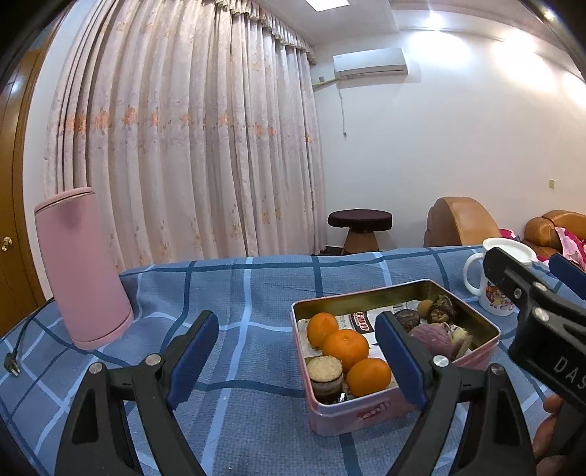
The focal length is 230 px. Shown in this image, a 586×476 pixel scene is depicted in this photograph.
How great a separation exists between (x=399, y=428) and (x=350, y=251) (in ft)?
6.729

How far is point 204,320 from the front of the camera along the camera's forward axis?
0.329 ft

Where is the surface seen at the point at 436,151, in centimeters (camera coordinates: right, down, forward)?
(147.8, -105.3, 184.9)

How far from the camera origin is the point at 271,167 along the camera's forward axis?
5.749ft

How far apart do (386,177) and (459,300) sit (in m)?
2.347

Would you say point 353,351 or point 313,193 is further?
point 313,193

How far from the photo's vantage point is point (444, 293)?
0.800 feet

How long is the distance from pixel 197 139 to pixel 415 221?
7.338 feet

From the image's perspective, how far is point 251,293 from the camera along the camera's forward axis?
32.5 centimetres

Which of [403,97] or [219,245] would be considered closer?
[219,245]

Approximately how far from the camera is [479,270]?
30.1 centimetres

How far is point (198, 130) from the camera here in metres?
1.094

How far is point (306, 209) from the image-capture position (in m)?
2.265

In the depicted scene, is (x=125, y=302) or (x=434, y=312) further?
(x=125, y=302)

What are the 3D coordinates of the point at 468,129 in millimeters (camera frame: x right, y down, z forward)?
(1803, -1277, 1558)

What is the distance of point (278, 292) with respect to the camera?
32.3cm

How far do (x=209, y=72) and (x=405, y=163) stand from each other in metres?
2.037
